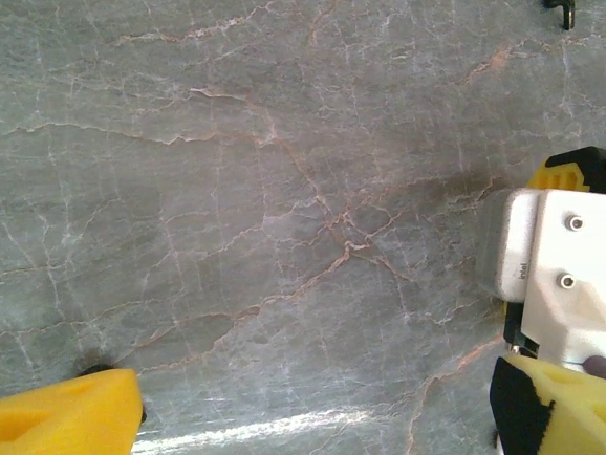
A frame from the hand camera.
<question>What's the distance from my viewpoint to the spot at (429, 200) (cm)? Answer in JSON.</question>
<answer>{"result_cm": 22.9}</answer>
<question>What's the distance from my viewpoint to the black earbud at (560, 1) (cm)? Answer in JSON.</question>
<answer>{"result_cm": 25.4}</answer>
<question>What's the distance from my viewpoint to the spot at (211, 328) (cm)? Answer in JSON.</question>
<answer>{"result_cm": 18.3}</answer>
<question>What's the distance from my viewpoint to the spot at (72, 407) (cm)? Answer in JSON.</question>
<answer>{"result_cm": 7.3}</answer>
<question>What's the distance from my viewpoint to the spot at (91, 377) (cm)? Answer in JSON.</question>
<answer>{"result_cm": 8.5}</answer>
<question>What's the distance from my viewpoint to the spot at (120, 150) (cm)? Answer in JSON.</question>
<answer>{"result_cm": 16.7}</answer>
